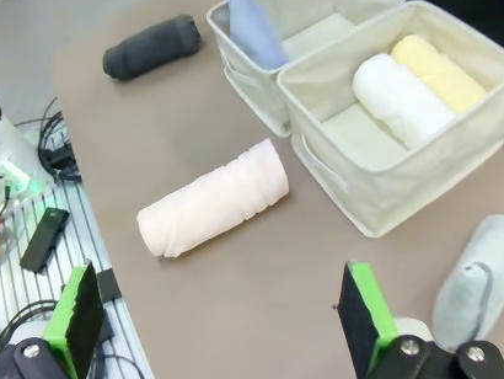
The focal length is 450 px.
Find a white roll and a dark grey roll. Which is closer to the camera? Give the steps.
White roll: pixel (225, 197), depth ≈ 59.4 cm
Dark grey roll: pixel (167, 41), depth ≈ 87.7 cm
Comparison: 59.4 < 87.7
Closer to the camera: white roll
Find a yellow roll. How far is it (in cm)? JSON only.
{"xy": [435, 69], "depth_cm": 60.3}
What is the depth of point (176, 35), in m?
0.874
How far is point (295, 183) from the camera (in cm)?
65.2
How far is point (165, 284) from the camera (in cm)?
61.2
